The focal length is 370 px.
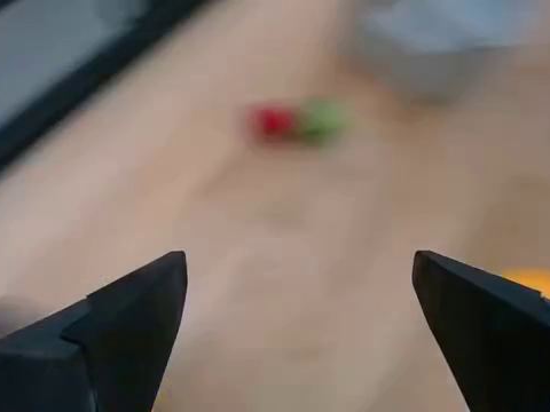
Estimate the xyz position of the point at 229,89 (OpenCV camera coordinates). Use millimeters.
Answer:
(-39, -99, 318)

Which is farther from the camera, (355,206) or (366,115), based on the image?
(366,115)

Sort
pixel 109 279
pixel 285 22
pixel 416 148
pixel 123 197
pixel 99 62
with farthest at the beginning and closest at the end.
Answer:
1. pixel 285 22
2. pixel 416 148
3. pixel 99 62
4. pixel 123 197
5. pixel 109 279

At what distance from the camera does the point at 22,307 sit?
0.231 meters

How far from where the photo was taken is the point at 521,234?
1.010ft

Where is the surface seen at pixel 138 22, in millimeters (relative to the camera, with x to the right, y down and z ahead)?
(-115, -155, 310)

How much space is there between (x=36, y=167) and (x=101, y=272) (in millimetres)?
95

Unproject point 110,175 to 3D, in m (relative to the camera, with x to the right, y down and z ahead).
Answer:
(-0.122, -0.023, 0.273)

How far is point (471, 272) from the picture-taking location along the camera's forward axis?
8.9cm

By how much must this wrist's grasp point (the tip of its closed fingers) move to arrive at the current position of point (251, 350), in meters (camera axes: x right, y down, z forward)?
(-0.023, 0.075, 0.134)

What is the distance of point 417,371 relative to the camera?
0.837 ft

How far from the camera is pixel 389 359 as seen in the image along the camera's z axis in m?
0.255

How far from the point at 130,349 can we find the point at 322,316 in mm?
203

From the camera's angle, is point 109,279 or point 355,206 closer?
point 109,279

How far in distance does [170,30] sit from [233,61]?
0.210 feet

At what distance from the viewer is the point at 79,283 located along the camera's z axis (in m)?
0.242

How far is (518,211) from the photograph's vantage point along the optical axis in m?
0.316

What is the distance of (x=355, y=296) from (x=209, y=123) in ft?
0.582

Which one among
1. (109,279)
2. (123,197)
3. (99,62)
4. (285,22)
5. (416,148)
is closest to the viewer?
(109,279)

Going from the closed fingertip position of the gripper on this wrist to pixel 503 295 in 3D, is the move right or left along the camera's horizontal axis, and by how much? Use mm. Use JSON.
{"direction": "right", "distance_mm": 39}

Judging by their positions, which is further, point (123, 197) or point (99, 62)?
point (99, 62)

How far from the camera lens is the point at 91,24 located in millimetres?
312

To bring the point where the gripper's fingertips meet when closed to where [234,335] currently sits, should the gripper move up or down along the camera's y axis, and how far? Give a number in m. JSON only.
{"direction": "down", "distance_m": 0.066}

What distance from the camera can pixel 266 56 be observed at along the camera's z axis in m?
0.337

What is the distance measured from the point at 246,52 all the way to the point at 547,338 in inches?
12.81

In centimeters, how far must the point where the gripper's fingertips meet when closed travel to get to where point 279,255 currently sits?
16.2

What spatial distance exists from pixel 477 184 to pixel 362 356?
178mm
